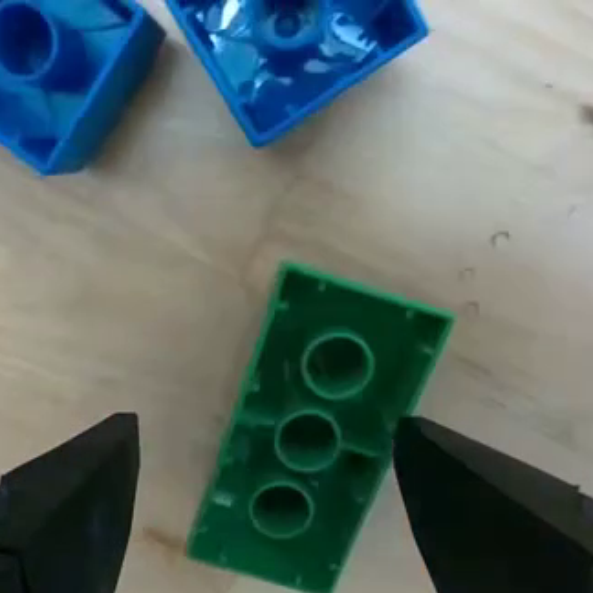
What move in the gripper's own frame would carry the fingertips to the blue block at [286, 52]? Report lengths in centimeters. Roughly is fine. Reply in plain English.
0 cm to the right, 6 cm up and 1 cm forward to get there.
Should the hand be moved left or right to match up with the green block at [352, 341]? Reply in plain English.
Right, no doubt.
